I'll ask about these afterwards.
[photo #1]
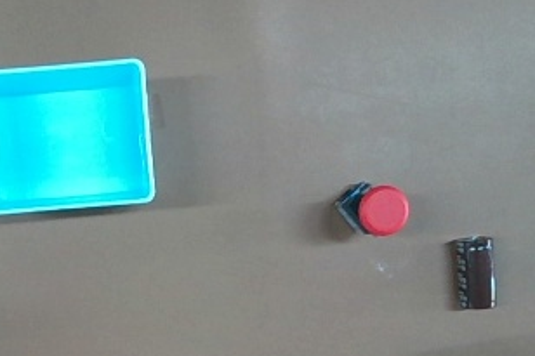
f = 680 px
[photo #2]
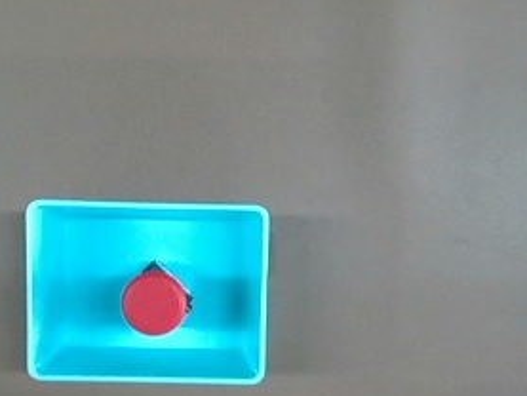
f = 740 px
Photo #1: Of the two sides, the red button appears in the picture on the right.
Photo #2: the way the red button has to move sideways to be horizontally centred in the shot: right.
